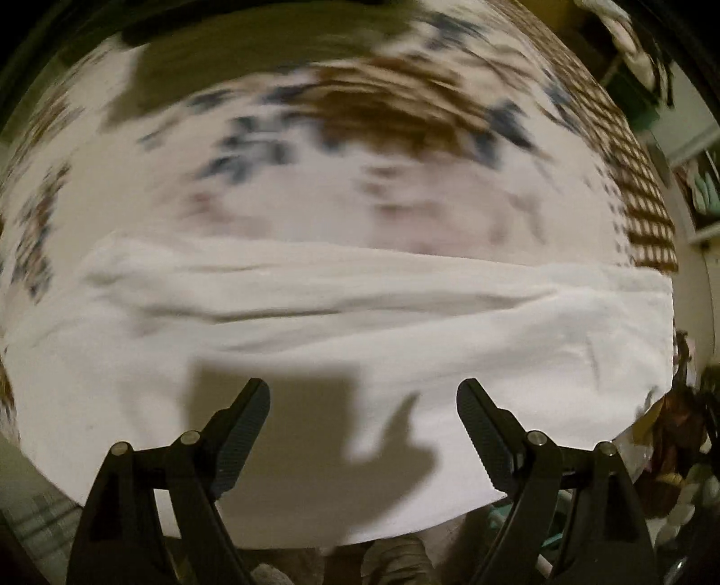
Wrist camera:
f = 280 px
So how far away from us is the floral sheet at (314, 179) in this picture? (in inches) About 5.4 in
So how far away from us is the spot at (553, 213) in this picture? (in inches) About 5.3 in
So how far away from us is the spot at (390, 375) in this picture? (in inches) About 5.4 in
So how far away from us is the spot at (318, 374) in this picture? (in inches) About 5.4 in
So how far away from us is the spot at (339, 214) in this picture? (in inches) About 5.3 in
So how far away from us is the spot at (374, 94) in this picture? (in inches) About 5.6 in
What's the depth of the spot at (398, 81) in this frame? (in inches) About 5.7 in
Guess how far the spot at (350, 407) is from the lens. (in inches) About 5.3 in
